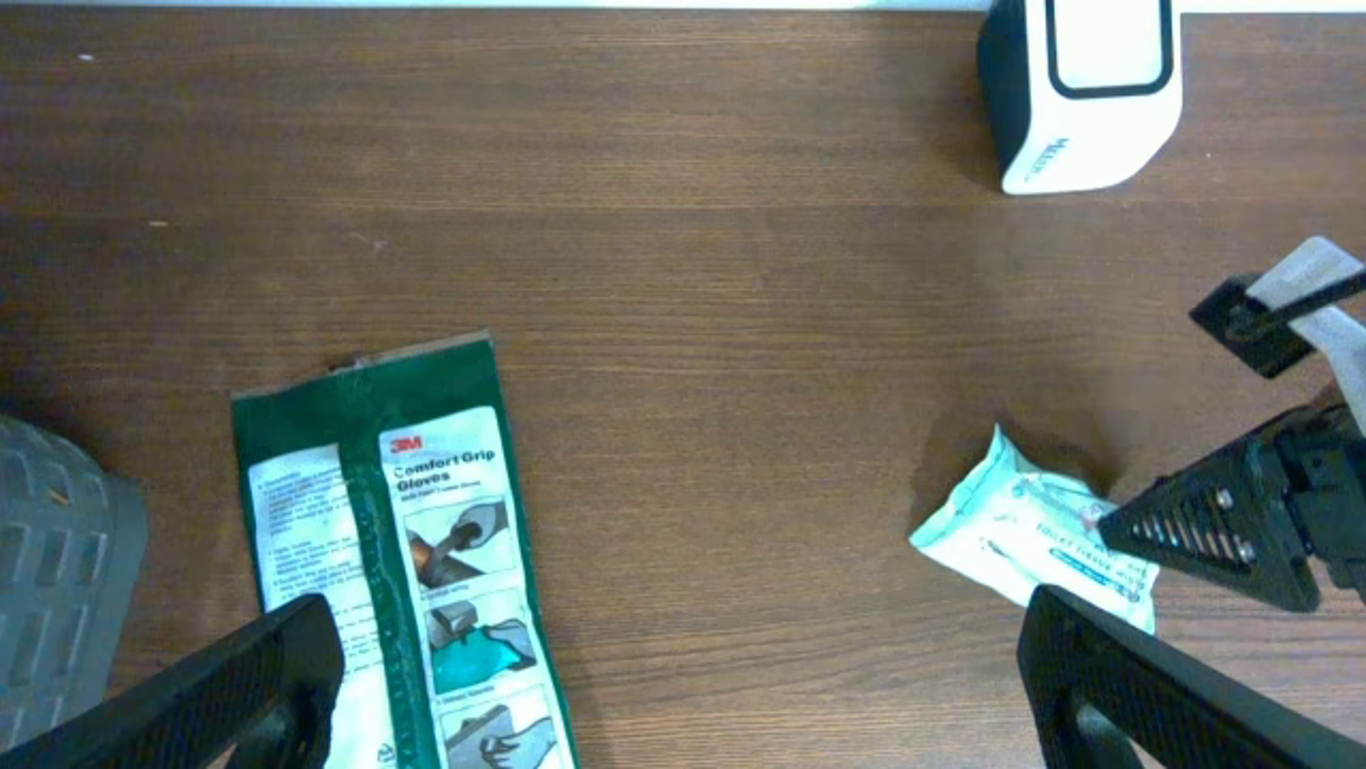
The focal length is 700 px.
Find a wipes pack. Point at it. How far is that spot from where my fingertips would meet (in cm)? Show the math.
Where the fingertips would meet: at (678, 631), depth ≈ 9.5 cm
Wipes pack: at (1012, 535), depth ≈ 36.4 cm
Ahead = object depth − fingertip depth = 36.4 − 9.5 = 26.9 cm
Right of the fingertips ≈ 17.4 cm
Down from the fingertips ≈ 4.5 cm
Distance = √(ahead² + right² + down²) = √(26.9² + 17.4² + 4.5²) = 32.4 cm
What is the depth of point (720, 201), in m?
0.420
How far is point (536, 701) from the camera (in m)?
0.318
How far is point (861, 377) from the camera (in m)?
0.397
